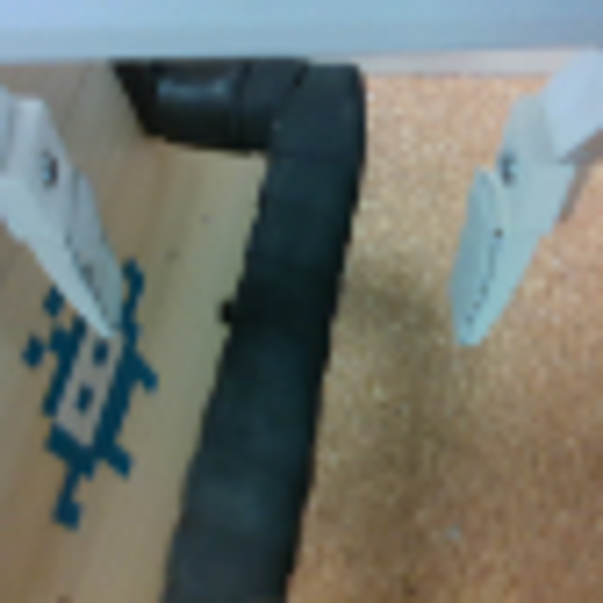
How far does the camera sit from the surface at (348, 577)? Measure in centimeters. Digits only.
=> 30.7
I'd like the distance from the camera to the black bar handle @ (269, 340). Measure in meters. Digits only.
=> 0.190
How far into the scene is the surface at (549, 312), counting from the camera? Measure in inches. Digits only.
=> 13.7
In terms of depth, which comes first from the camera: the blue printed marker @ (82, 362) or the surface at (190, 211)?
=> blue printed marker @ (82, 362)
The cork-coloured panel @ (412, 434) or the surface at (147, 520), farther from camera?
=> cork-coloured panel @ (412, 434)
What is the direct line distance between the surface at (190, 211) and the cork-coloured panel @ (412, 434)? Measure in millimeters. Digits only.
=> 136
